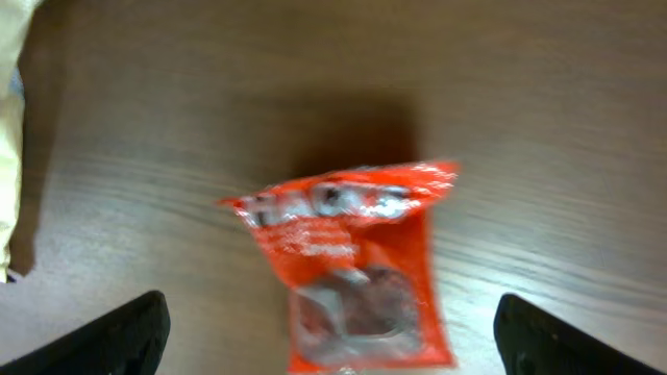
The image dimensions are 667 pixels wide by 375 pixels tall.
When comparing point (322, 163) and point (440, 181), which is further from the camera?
point (322, 163)

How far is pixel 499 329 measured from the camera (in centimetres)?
9.2

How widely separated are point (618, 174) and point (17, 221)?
390mm

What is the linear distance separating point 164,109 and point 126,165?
0.156 feet

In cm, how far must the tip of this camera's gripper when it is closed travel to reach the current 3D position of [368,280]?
8.9

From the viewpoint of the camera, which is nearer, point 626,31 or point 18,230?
point 626,31

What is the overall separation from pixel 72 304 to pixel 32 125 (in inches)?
5.55

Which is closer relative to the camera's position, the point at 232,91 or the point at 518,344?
the point at 518,344

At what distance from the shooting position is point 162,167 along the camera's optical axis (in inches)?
8.43

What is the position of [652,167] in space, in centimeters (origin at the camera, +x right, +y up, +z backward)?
(17.7, 1.0, -18.4)

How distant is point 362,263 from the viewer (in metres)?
0.180

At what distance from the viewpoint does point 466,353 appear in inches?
9.40

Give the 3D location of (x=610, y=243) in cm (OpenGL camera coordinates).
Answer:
(16.8, -3.4, -20.0)

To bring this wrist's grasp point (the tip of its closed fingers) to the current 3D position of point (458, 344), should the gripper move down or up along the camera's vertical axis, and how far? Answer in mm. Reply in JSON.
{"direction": "down", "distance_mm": 77}

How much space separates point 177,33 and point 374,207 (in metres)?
0.144

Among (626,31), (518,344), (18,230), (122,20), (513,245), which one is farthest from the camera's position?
(18,230)

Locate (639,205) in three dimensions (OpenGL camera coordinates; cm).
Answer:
(17.7, -1.1, -19.1)

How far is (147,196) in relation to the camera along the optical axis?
8.75 inches

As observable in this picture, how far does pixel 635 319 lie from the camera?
0.708 ft

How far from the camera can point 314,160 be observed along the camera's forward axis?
0.663 ft

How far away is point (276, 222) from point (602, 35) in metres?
0.188

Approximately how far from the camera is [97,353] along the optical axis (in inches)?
2.64

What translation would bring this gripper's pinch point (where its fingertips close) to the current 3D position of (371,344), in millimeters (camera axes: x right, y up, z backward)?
(22, -50, -86)

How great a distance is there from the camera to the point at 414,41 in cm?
17.5

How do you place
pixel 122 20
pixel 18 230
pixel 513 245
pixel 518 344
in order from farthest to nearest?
pixel 18 230, pixel 513 245, pixel 122 20, pixel 518 344

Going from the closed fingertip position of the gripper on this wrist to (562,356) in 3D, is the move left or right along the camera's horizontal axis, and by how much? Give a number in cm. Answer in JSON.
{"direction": "right", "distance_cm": 4.7}

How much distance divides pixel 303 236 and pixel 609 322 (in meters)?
0.209
